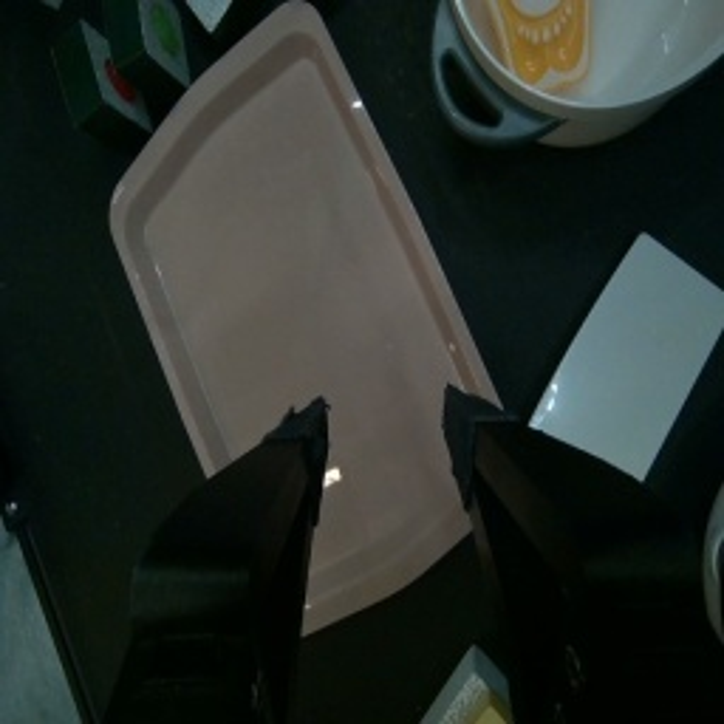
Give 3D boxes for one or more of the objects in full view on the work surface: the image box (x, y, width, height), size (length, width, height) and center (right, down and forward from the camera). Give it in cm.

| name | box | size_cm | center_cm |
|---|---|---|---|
| green box | [51, 20, 102, 124] | [3.8, 2.6, 3.6] | [-14.0, -11.0, 24.7] |

